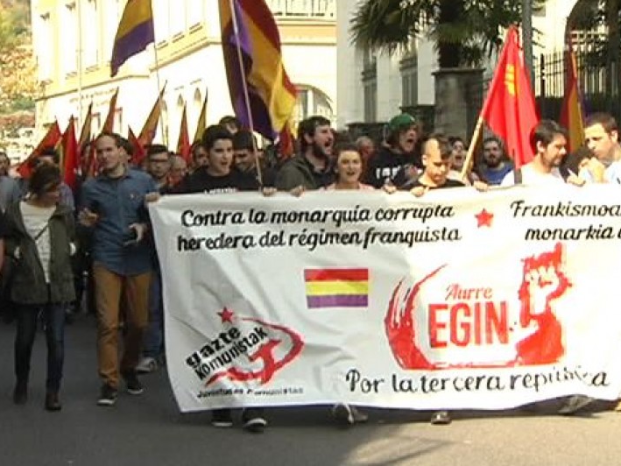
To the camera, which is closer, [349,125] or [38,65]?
[349,125]

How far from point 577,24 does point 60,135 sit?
13686mm

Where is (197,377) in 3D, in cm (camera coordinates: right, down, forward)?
(-67, 85, 951)

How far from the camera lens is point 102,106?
63463mm

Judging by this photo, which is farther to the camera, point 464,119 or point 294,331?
point 464,119

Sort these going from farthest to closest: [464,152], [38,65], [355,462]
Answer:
[38,65] → [464,152] → [355,462]

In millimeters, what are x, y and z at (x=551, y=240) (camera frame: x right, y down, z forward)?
(1448, 45, 9676)

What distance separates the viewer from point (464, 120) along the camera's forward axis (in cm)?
2715

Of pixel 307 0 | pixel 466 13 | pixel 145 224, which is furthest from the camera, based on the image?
pixel 307 0

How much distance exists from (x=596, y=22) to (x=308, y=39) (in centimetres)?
1904

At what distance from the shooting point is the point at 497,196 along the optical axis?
31.5ft

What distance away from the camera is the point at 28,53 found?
78635 millimetres

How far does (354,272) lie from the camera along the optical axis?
31.4 feet

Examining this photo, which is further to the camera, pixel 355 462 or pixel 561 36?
pixel 561 36

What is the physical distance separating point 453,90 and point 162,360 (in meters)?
14.5

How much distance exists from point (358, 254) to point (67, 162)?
10.2 meters

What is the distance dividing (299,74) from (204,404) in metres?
40.6

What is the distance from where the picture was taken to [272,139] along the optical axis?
1265cm

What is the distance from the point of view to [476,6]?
81.6 feet

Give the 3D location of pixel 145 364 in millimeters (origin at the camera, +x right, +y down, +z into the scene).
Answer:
(-1243, 995, 12190)

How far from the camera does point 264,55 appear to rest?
11818 mm

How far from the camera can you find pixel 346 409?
9.42 meters

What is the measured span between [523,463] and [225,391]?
6.65 feet
